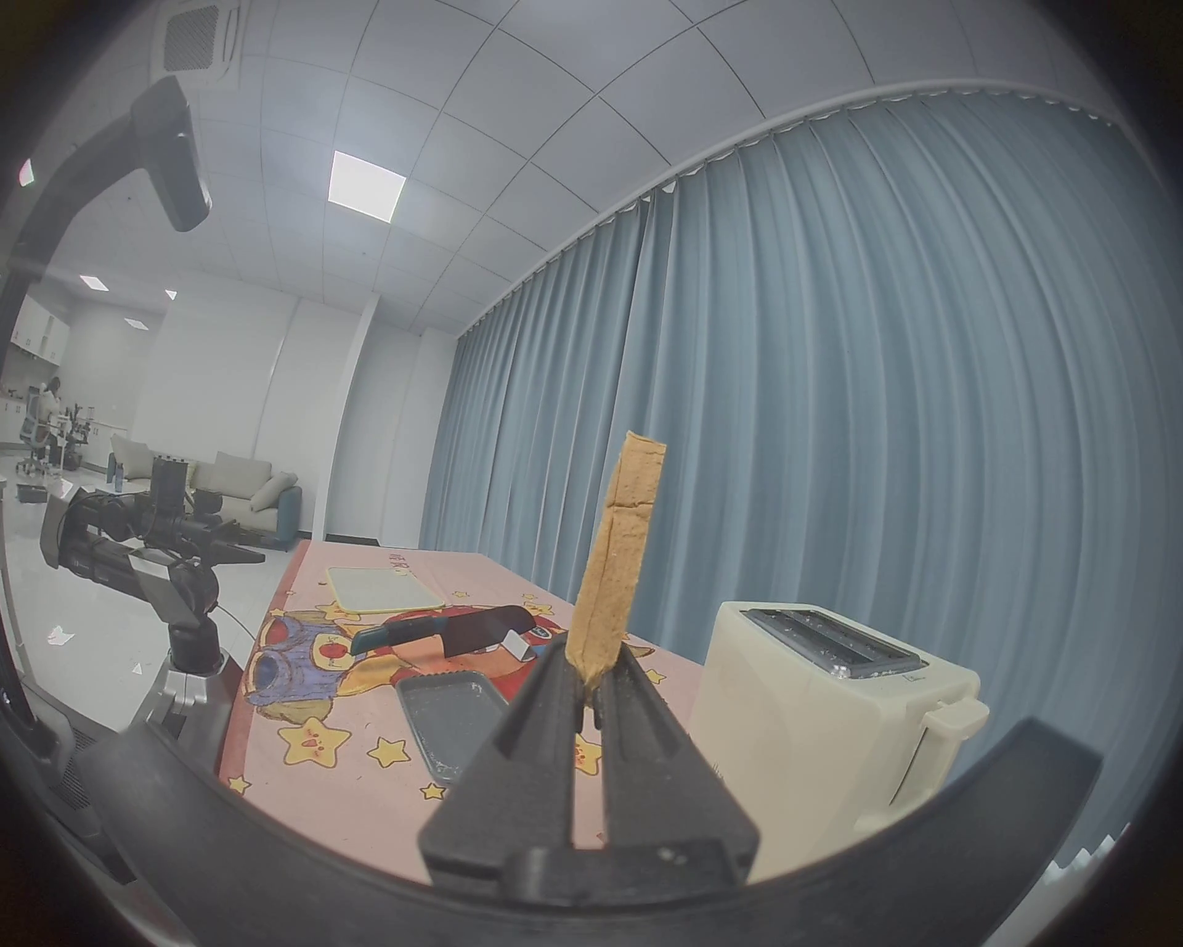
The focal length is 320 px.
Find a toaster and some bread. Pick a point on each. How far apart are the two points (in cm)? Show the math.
Toaster: pixel (827, 729), depth ≈ 11.8 cm
Bread: pixel (622, 544), depth ≈ 8.5 cm
Offset across the image ≈ 17.0 cm
Depth offset = 11.8 − 8.5 = 3.3 cm
Total distance = √(offset across the image² + depth offset²) = √(17.0² + 3.3²) = 17.3 cm
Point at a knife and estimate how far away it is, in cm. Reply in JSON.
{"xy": [440, 626], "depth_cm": 36.0}
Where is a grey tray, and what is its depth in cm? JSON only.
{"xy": [450, 721], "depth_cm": 24.8}
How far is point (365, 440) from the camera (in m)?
3.30
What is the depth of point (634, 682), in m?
0.07
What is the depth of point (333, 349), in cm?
300.1
